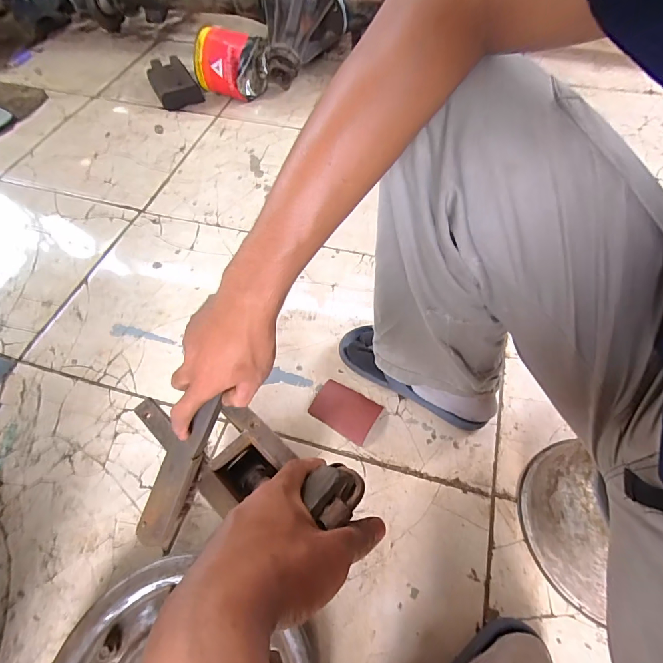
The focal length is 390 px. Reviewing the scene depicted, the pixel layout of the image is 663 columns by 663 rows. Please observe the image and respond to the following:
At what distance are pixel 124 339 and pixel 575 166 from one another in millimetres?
700

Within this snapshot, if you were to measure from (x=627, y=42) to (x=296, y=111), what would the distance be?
3.500 feet

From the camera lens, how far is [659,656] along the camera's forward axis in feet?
0.72

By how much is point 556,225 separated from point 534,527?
418 mm

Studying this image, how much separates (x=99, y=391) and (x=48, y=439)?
0.10 meters

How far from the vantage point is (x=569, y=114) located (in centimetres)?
25.4

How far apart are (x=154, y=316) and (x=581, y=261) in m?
0.67

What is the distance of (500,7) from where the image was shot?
200 millimetres

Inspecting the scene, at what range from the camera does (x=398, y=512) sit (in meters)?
0.54

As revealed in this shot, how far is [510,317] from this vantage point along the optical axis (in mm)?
361

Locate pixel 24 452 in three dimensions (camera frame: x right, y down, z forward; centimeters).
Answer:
(-46.8, 18.4, 59.3)

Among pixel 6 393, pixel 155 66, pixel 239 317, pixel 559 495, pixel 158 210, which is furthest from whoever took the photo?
pixel 155 66

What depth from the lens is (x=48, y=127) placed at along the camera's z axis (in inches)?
39.29

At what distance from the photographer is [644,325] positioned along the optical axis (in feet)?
1.02

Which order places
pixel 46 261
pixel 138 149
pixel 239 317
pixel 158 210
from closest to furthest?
pixel 239 317, pixel 46 261, pixel 158 210, pixel 138 149

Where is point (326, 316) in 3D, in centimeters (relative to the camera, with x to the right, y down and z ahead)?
(-0.9, -2.8, 71.6)

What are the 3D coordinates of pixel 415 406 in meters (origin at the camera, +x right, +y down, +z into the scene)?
(0.134, 0.119, 0.619)

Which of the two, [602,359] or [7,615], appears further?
[7,615]

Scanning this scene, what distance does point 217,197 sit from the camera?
900mm

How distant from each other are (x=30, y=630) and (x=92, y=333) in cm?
43.5

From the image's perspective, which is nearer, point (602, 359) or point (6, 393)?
point (602, 359)

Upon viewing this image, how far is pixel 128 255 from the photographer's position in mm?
795

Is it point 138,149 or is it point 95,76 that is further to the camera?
point 95,76
